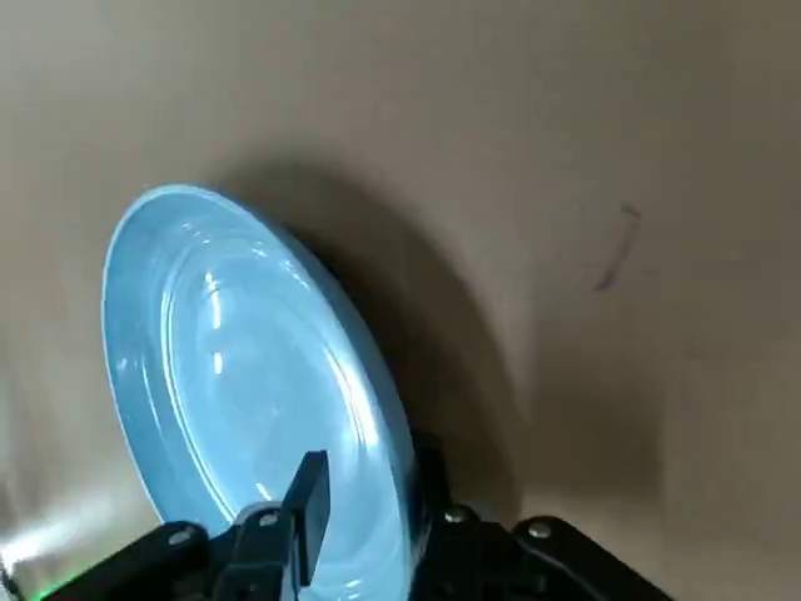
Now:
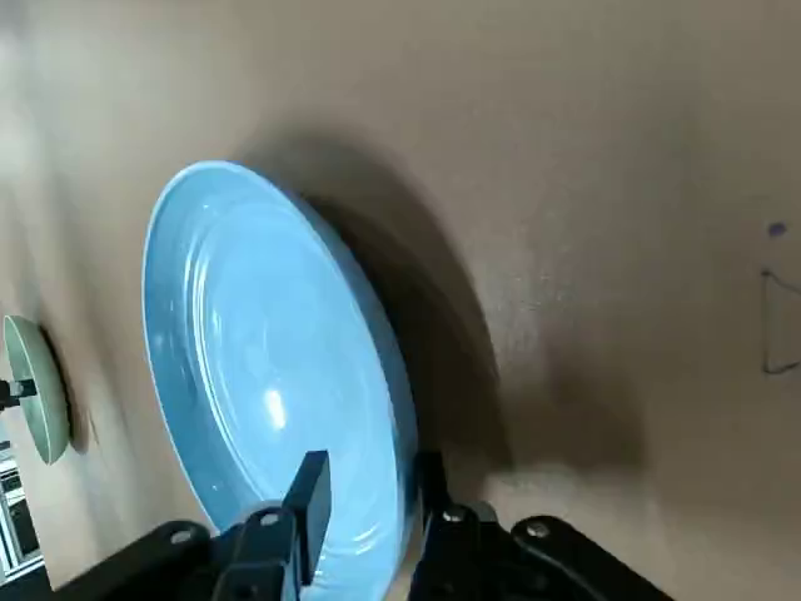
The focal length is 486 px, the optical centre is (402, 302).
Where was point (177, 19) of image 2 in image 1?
out of view
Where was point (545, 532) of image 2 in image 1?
on the gripper
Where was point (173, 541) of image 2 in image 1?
on the gripper
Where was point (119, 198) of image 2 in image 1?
out of view
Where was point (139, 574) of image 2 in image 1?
on the gripper
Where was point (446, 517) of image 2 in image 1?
on the gripper
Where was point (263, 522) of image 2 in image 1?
on the gripper
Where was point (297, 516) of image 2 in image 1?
on the gripper
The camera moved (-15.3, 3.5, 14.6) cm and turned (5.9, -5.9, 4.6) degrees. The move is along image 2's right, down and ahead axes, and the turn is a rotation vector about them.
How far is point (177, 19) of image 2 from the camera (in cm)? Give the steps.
Match in image 1: out of view, so can't triangulate
Estimated depth ≈ 22.4 cm
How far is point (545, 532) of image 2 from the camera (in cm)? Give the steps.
Match in image 1: it moves with the camera, so can't triangulate
Estimated depth ≈ 10.0 cm
